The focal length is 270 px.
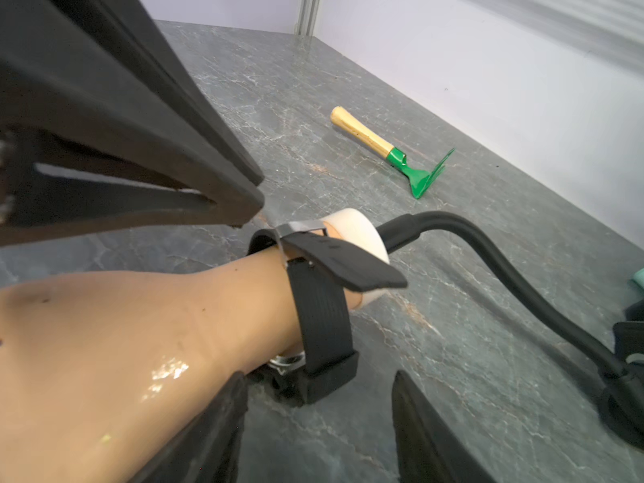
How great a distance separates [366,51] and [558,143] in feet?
1.313

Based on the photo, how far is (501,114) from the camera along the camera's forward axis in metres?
0.464

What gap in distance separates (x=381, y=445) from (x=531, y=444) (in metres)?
0.099

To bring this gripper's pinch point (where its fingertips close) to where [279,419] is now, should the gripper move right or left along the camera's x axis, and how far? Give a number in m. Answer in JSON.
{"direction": "left", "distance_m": 0.020}

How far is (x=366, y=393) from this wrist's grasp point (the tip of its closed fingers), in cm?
7.4

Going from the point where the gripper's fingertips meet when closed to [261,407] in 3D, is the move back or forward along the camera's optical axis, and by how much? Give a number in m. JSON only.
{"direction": "forward", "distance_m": 0.042}

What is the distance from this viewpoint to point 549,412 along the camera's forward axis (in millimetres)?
183

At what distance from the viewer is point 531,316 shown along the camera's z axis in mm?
238

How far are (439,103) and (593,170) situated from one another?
26.0cm

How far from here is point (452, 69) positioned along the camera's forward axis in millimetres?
491

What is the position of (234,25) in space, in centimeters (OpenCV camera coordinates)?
(-18.6, -42.9, 56.1)

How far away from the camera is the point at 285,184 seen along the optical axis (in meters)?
0.259

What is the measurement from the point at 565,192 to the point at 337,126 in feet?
1.272

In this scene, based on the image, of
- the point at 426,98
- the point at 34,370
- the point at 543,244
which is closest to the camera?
the point at 34,370

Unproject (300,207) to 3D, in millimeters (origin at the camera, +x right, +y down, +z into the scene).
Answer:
(-20, -29, 243)

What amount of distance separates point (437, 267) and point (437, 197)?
0.112 metres

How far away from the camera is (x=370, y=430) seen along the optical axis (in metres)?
0.146

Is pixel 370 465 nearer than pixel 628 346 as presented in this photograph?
Yes

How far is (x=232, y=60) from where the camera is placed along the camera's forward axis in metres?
0.423

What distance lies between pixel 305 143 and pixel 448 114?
34.9 cm

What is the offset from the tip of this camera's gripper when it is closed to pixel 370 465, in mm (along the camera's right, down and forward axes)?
(25, 54, 40)

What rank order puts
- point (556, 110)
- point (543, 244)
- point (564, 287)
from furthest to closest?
point (556, 110), point (543, 244), point (564, 287)

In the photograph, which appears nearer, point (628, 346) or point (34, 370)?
point (34, 370)

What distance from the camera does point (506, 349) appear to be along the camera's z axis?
206 mm

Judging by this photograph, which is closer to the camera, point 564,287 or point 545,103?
point 564,287

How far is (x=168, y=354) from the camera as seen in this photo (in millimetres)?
89

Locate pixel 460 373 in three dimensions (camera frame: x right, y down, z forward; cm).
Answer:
(9.2, 8.1, 18.3)
